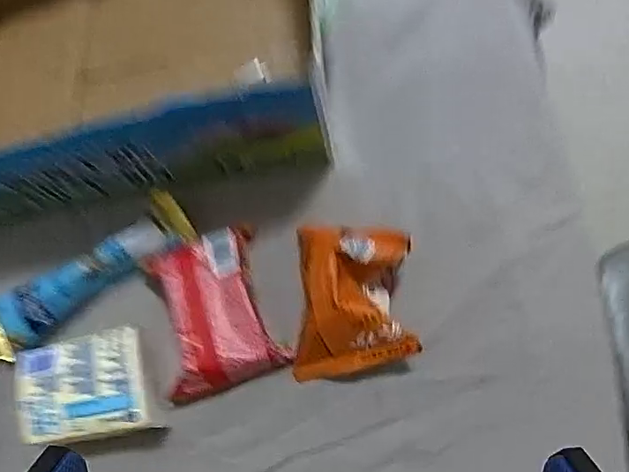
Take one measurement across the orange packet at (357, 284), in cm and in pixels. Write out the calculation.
Physical size ≈ 9.4 cm
Edges: (357, 229), (357, 375)
Size in the image = 375 - 229 = 146 px
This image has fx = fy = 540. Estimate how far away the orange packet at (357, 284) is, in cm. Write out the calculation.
Distance from the camera = focal length · physical size / size in the image = 540 · 9.4 / 146 = 34.8 cm
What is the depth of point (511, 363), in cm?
34.0
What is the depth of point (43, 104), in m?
0.428
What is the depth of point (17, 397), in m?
0.364
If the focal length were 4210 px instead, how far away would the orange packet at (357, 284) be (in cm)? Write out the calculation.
Distance from the camera = focal length · physical size / size in the image = 4210 · 9.4 / 146 = 271.1 cm
